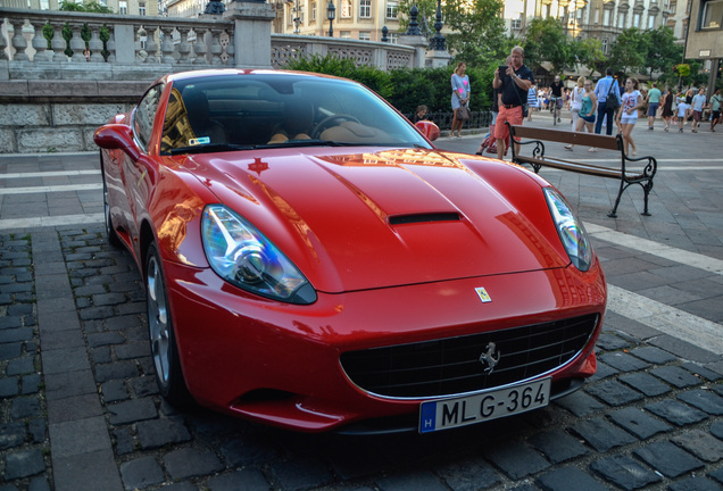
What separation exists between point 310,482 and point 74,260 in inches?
137

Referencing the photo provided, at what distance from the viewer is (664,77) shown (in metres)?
72.3

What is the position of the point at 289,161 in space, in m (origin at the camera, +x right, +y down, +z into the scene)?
(-0.34, -0.39, 3.18)

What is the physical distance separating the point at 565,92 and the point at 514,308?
168ft

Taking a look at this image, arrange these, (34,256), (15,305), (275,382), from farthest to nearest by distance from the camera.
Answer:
(34,256) → (15,305) → (275,382)

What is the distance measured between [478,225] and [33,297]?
304 cm

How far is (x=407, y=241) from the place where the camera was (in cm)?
256

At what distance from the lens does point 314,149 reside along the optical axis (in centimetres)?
350

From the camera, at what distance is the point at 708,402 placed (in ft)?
10.1

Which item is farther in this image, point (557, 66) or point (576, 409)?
point (557, 66)

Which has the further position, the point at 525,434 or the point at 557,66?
the point at 557,66

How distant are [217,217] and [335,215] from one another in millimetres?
456

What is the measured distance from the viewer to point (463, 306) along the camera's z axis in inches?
91.7

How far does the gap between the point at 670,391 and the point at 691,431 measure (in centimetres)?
39

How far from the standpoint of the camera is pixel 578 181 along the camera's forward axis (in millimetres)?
9391

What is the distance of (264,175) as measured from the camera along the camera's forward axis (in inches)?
117

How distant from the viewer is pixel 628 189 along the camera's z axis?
8.88m

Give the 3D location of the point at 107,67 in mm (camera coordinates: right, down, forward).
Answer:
(-4989, -3493, 13281)

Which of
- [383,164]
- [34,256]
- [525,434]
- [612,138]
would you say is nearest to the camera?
[525,434]

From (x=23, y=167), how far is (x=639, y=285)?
859 cm

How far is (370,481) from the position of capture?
2.38 metres

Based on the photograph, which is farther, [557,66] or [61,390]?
[557,66]

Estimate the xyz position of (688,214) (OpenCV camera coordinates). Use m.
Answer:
(3.62, -0.35, 7.49)
